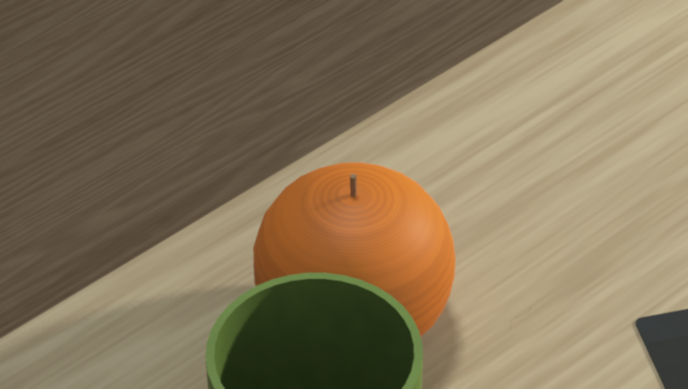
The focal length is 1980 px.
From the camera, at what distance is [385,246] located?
0.759 m

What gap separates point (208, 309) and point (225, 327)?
13.6cm

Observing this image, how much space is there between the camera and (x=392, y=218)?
0.765 meters

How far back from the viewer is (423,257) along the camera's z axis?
76.6 centimetres

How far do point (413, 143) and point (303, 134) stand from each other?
1152 mm

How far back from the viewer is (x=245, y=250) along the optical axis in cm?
85.4

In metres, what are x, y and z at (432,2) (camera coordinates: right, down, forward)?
(0.099, -0.215, 2.207)

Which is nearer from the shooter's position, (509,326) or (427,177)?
(509,326)

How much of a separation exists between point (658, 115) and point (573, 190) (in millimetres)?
66

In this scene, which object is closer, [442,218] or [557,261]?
[442,218]

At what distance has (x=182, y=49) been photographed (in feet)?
7.059

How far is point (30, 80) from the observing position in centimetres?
211.7

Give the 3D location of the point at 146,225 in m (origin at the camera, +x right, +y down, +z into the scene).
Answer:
(-0.196, 0.031, 1.957)

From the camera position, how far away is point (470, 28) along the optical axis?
2173mm

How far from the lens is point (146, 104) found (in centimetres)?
208.7

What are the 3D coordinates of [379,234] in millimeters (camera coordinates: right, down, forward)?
(14, 15, 760)

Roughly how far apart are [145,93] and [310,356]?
1389mm

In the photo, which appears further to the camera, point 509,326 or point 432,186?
point 432,186

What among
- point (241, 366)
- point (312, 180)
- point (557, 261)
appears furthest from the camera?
point (557, 261)

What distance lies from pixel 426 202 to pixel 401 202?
15mm

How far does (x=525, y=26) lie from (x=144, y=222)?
3.428 ft

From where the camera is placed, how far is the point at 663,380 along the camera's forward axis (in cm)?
79.8

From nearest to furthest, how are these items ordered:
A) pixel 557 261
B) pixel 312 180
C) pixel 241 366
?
pixel 241 366 → pixel 312 180 → pixel 557 261
